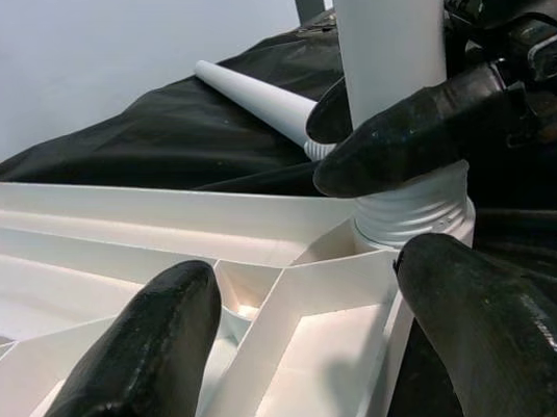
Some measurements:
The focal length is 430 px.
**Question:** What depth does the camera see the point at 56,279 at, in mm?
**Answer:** Approx. 262 mm

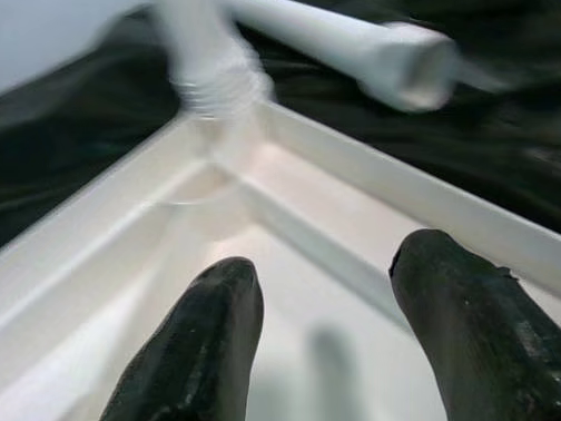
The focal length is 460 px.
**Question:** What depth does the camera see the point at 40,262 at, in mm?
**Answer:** Approx. 235 mm

